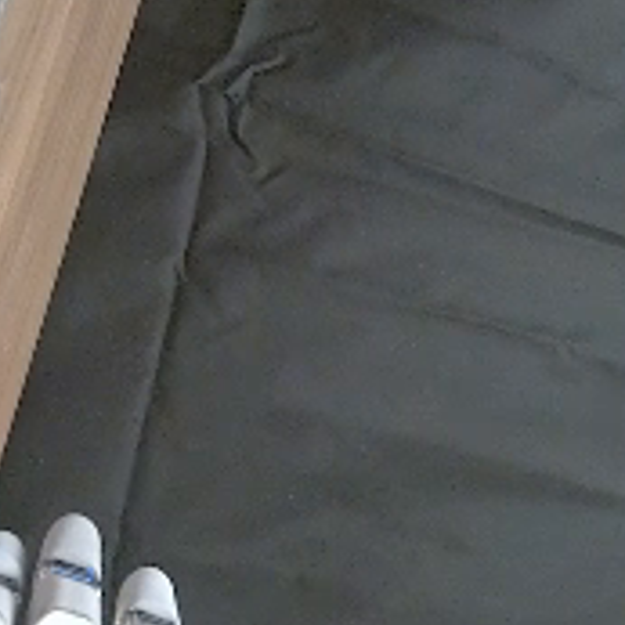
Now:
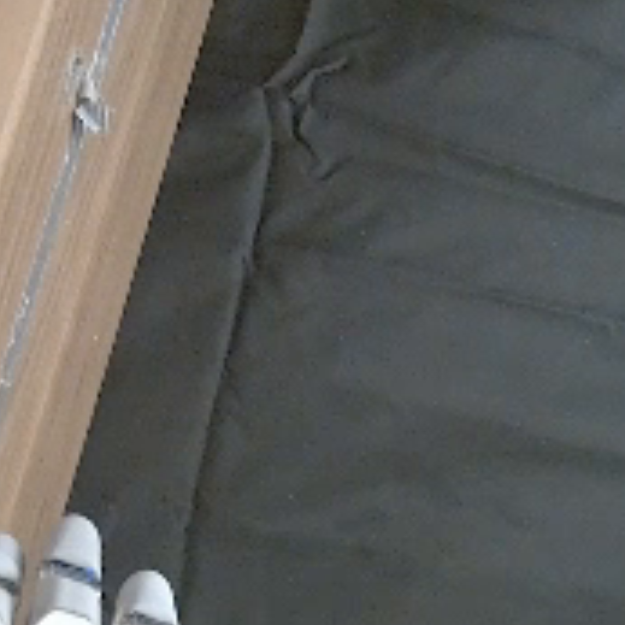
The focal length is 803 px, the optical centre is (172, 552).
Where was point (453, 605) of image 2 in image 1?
out of view
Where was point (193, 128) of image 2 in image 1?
[122, 122]
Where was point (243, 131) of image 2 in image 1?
[176, 129]
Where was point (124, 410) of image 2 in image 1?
[44, 428]
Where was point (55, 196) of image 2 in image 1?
out of view
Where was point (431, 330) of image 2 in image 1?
[375, 347]
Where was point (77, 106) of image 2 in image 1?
out of view
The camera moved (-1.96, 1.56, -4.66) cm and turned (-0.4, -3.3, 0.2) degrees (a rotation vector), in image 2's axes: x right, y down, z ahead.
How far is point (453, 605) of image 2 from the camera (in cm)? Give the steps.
In image 1: out of view, so can't triangulate
Estimated depth ≈ 58.3 cm
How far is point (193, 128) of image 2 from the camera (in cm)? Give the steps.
In image 1: (122, 122)
Lens distortion: small, but non-square pixels can throw off triangulation
Estimated depth ≈ 58.6 cm
